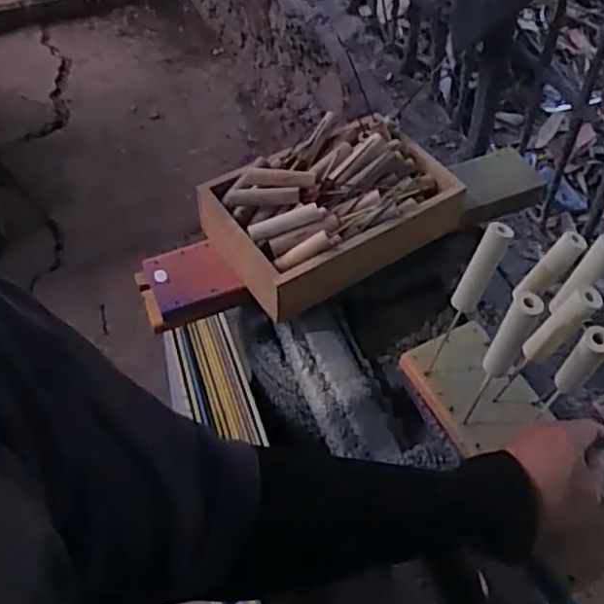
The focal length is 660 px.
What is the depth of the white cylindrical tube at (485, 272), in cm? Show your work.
Edge pixels: (505, 223), (456, 313)
Real size ≈ 8.2 cm
Size in pixels = sqrt((505 - 456)^2 + (313 - 223)^2) = 102 px
Depth = focal length * real size / size in pixels = 660 * 8.2 / 102 = 53.1 cm
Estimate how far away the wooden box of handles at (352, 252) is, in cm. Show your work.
Edge pixels: (224, 263), (434, 158)
Real size ≈ 28.8 cm
Size in pixels = sqrt((434 - 224)^2 + (263 - 158)^2) = 235 px
Depth = focal length * real size / size in pixels = 660 * 28.8 / 235 = 80.9 cm
